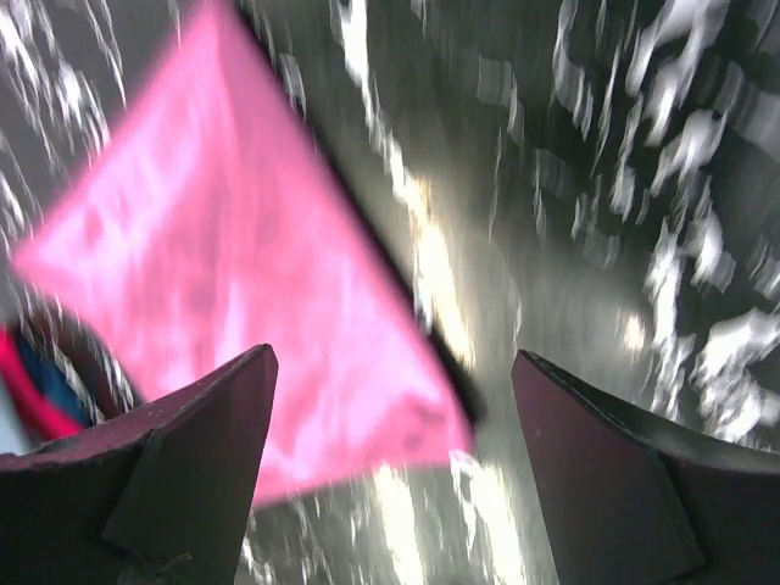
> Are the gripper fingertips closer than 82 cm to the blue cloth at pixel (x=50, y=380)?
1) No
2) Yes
2) Yes
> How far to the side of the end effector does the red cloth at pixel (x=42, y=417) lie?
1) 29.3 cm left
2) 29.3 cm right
1) 29.3 cm left
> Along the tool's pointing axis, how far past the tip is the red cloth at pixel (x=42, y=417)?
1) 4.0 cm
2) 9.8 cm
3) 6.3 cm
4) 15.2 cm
2) 9.8 cm
